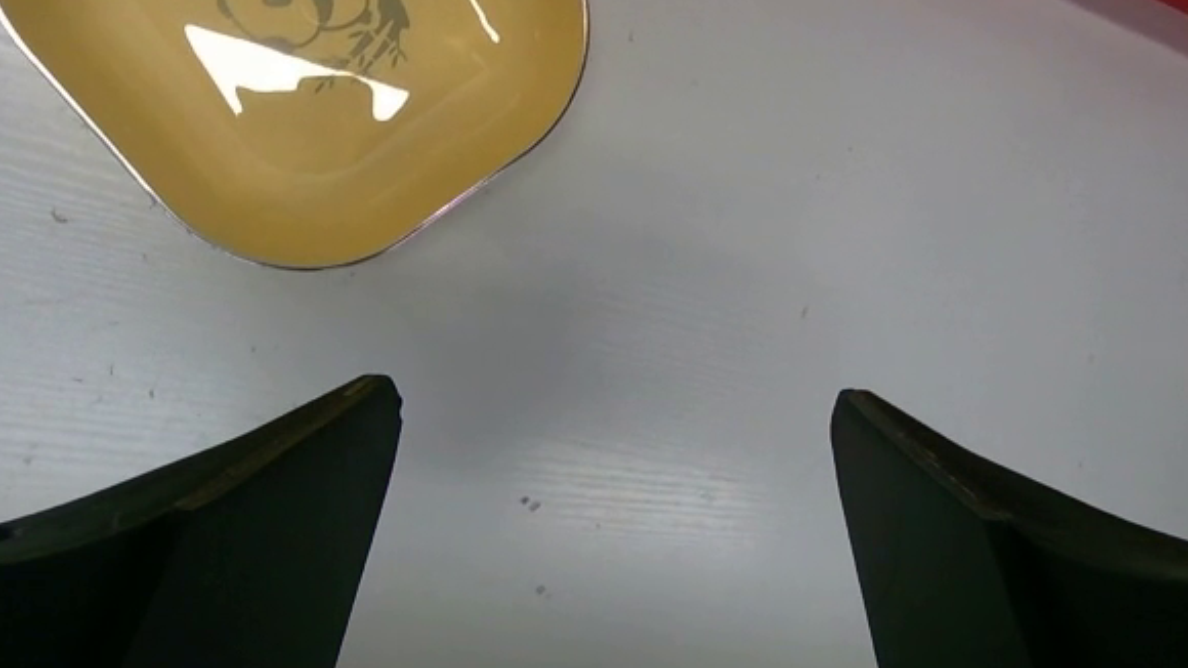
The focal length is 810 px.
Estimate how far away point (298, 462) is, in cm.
10.9
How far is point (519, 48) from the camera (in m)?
0.268
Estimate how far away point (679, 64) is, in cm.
30.4
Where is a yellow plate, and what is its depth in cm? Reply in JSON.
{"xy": [312, 15], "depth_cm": 25.4}
